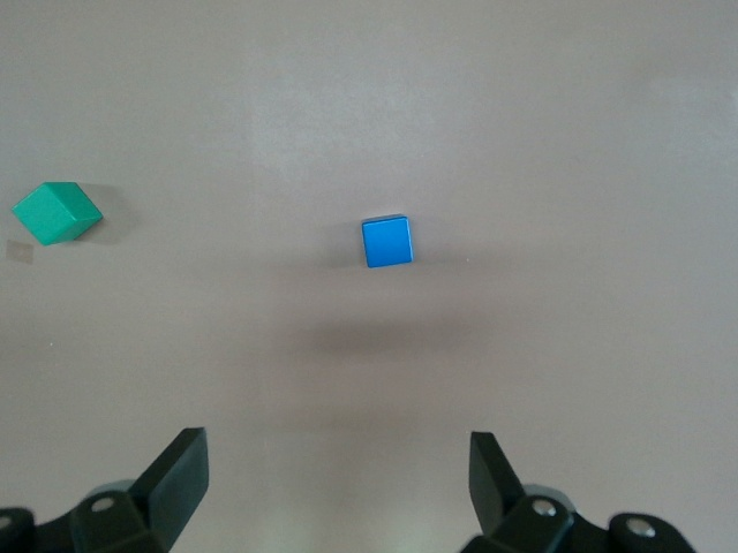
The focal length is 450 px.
I'd like to know the width of the green cube located at <58, 212>. Give it in cm. Return JSON.
Answer: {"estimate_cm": 6.7}
Before the grasp: does the blue cube located at <388, 241> fit within a 9 centimeters grip aperture? Return JSON.
Answer: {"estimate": true}
What depth does the camera see the blue cube located at <388, 241> at, in cm? Return JSON.
Answer: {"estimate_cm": 47.9}
